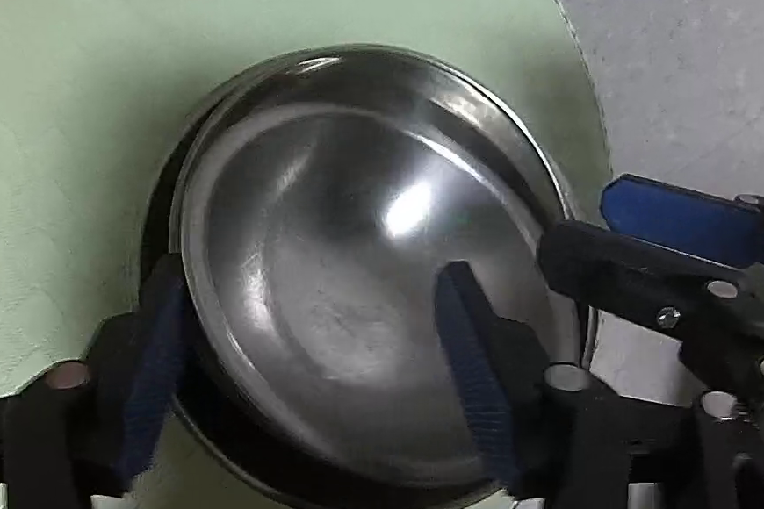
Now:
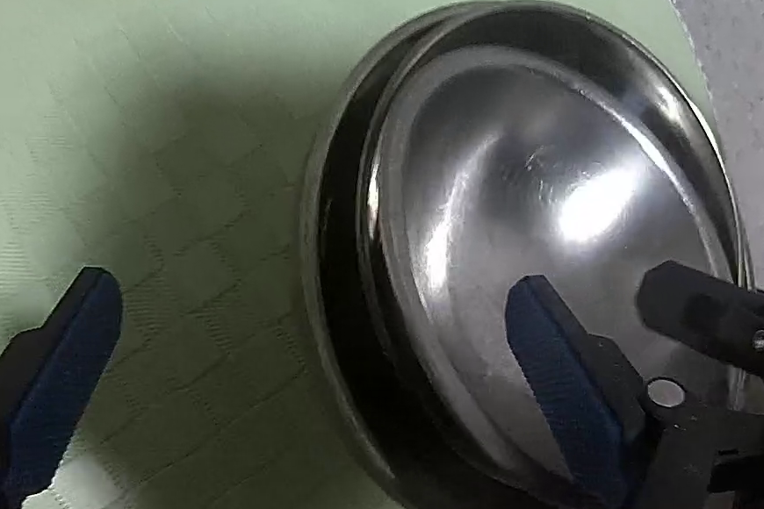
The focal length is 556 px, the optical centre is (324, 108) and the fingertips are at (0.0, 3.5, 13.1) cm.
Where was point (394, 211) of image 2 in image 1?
[199, 275]
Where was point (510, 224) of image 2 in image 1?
[343, 245]
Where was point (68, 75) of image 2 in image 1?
out of view
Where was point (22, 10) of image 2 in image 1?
out of view
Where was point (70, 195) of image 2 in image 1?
out of view
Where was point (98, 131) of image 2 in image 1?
out of view
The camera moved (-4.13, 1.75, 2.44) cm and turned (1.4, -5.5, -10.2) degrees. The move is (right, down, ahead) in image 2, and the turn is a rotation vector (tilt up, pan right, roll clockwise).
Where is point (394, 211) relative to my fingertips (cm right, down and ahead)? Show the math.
Same point in image 1: (199, 275)
Lens distortion: small
Without the rotation = (199, 275) rotated by (-1.4, 5.5, 10.2) degrees = (225, 267)
Shift in x = 225 - 394 = -169 px
Pixels from centre = 225 - 324 = -99 px
Depth = (focal length * move right - pixels from centre * move ahead) / shift = (556 * (-4.13) - (-99) * 2.44) / (-169) = (-2296.28 - (-241.56)) / (-169) = -2054.72 / (-169) = 12.2 cm
Right of the camera = (x - centre x) * depth / focal length = (394 - 324) * 12.2 / 556 = 1.5 cm
Down from the camera = (y - centre y) * depth / focal length = (211 - 108) * 12.2 / 556 = 2.3 cm
Offset = (right, down, depth) - fingertips = (1.5, 2.3, 12.2) - (0.0, 3.5, 13.1) = (1.5, -1.2, -0.9) cm
If I closed now, would that point be between the fingertips? maybe
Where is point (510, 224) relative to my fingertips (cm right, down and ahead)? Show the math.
Same point in image 1: (343, 245)
Lens distortion: too large to triangulate
Depth by eye: about 18.4 cm
Right of the camera: about 6.5 cm
Down from the camera: about 4.0 cm
Offset = (right, down, depth) - fingertips = (6.5, 4.0, 18.4) - (0.0, 3.5, 13.1) = (6.5, 0.5, 5.3) cm
If I closed now, would that point be between the fingertips? no
